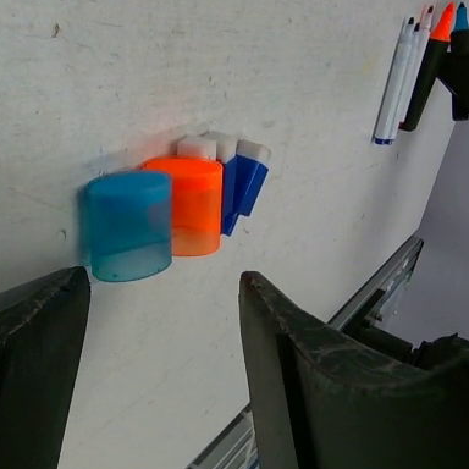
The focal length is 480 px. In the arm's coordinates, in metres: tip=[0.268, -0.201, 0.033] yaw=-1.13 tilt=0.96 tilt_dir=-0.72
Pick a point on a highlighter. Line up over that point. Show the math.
Highlighter: at (437, 44)
Where the gripper would land: (149, 275)
Offset right in the image: about 0.332 m
Offset up in the image: about 0.020 m
Image right, in the arm's axes = (cos(yaw), sin(yaw)) = (cos(-1.13), sin(-1.13)) = (0.427, -0.904)
Image up, in the arm's axes = (-sin(yaw), cos(yaw)) = (0.904, 0.427)
Move = offset right * image right + offset up * image up = 0.332 * (0.427, -0.904) + 0.020 * (0.904, 0.427) = (0.160, -0.292) m
New position = tip + move = (0.268, -0.201) + (0.160, -0.292) = (0.428, -0.493) m
Distance to move = sqrt(0.160^2 + (-0.292)^2) = 0.333 m
Lined up before the move (within 0.02 m)? 0.333 >= 0.02, so no
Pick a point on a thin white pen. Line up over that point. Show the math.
Thin white pen: at (397, 75)
Where the gripper would land: (149, 275)
Offset right in the image: about 0.270 m
Offset up in the image: about 0.008 m
Image right, in the arm's axes = (cos(yaw), sin(yaw)) = (cos(-1.13), sin(-1.13)) = (0.427, -0.904)
Image up, in the arm's axes = (-sin(yaw), cos(yaw)) = (0.904, 0.427)
Move = offset right * image right + offset up * image up = 0.270 * (0.427, -0.904) + 0.008 * (0.904, 0.427) = (0.123, -0.241) m
New position = tip + move = (0.268, -0.201) + (0.123, -0.241) = (0.391, -0.442) m
Distance to move = sqrt(0.123^2 + (-0.241)^2) = 0.271 m
Lined up before the move (within 0.02 m)? 0.271 >= 0.02, so no
